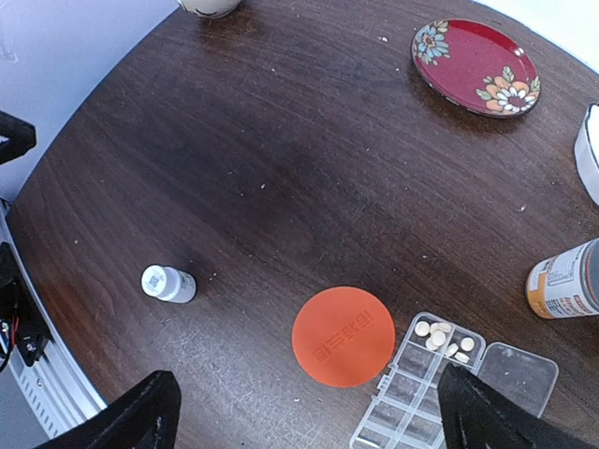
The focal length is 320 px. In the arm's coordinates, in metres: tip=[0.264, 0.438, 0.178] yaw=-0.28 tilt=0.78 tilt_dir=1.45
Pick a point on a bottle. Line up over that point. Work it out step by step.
Bottle: pixel (562, 284)
Going straight down, the gripper lands at: (327, 371)
Error right in the picture ≈ 0.168 m
Error up in the picture ≈ 0.034 m
Picture right, in the arm's axes = (cos(yaw), sin(yaw)) = (cos(-0.28), sin(-0.28)) = (0.961, -0.276)
Picture up, in the arm's axes = (-sin(yaw), cos(yaw)) = (0.276, 0.961)
Move = error right × picture right + error up × picture up = 0.168 × (0.961, -0.276) + 0.034 × (0.276, 0.961) = (0.171, -0.014) m
New position = tip + move = (0.264, 0.438) + (0.171, -0.014) = (0.435, 0.424) m
Distance to move = √(0.171² + (-0.014)²) = 0.172 m
Lined up before the move (within 0.02 m)? 0.172 ≥ 0.02, so no
